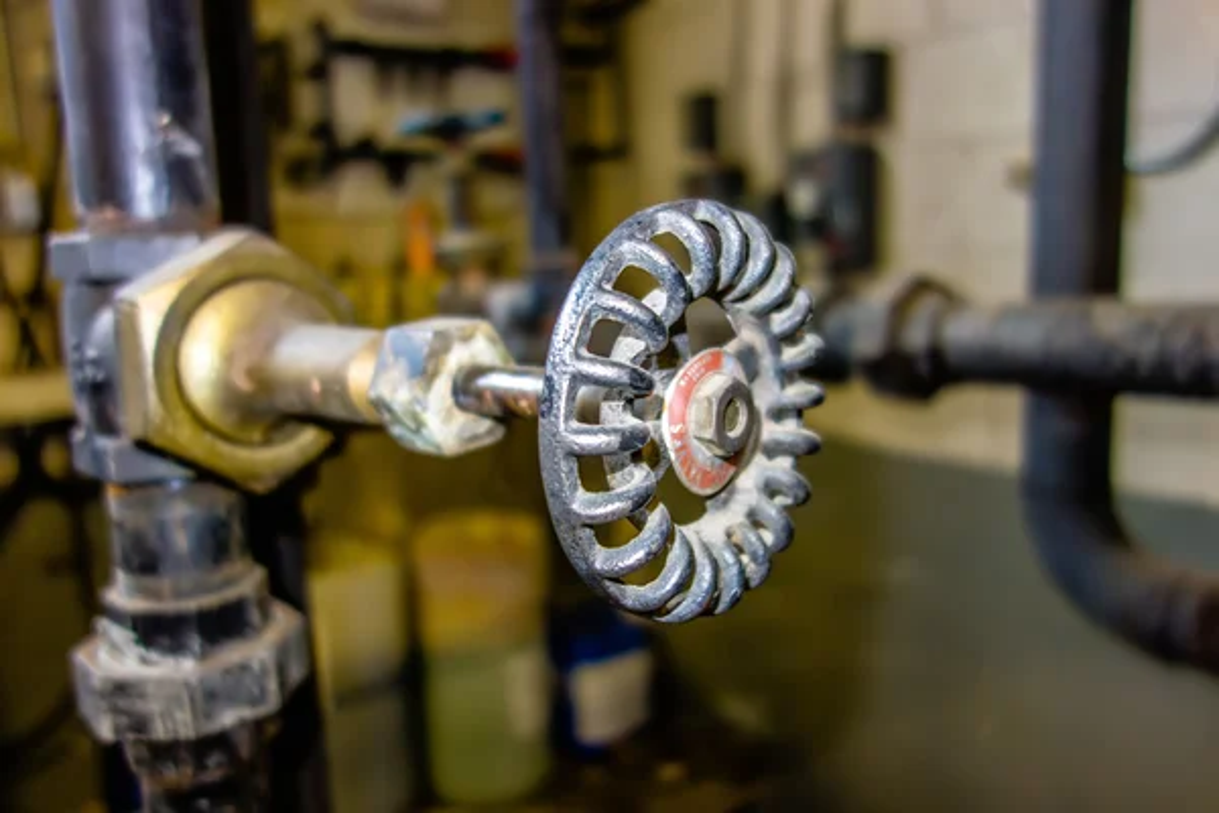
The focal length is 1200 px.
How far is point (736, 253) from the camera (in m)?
0.243
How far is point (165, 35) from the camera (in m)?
0.297
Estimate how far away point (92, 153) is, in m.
0.299
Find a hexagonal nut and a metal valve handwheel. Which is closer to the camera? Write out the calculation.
Hexagonal nut: at (165, 342), depth ≈ 28.4 cm
Metal valve handwheel: at (679, 413), depth ≈ 24.2 cm
Depths: 24.2 < 28.4
Closer: metal valve handwheel
